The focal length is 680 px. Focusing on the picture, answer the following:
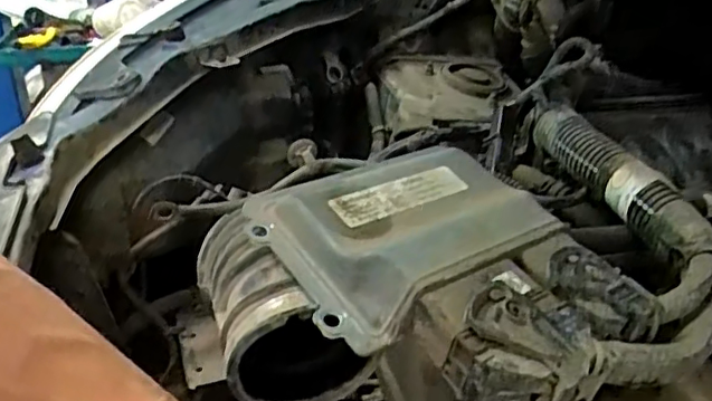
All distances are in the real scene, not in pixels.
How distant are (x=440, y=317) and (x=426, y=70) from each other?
692mm

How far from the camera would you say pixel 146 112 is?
723 millimetres

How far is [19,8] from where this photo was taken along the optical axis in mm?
2106

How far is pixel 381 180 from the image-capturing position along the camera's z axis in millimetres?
334

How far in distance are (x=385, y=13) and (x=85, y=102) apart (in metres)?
0.418

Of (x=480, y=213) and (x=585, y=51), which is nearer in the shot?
(x=480, y=213)

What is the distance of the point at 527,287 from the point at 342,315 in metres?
0.077

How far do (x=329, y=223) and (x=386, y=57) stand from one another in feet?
2.308

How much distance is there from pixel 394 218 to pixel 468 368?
0.085 m

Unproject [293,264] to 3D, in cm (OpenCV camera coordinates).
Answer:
(-2.8, 2.9, 30.4)

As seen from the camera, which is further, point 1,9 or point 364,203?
point 1,9

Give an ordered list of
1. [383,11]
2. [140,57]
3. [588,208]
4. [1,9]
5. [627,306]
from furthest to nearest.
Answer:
[1,9] → [383,11] → [140,57] → [588,208] → [627,306]

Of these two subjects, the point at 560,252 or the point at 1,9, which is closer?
the point at 560,252

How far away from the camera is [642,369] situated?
27.0 cm

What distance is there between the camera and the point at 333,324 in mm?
281

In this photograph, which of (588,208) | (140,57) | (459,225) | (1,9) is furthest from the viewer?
(1,9)

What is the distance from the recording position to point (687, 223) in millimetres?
333

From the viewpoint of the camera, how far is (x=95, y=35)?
2136mm

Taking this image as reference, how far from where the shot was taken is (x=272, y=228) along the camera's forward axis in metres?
0.316

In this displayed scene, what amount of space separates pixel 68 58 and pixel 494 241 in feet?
6.362

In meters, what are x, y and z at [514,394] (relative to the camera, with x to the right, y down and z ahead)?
(0.058, 0.071, 0.248)

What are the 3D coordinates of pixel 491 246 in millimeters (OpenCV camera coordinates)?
(59, 20, 293)

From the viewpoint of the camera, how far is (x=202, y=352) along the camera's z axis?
773 mm
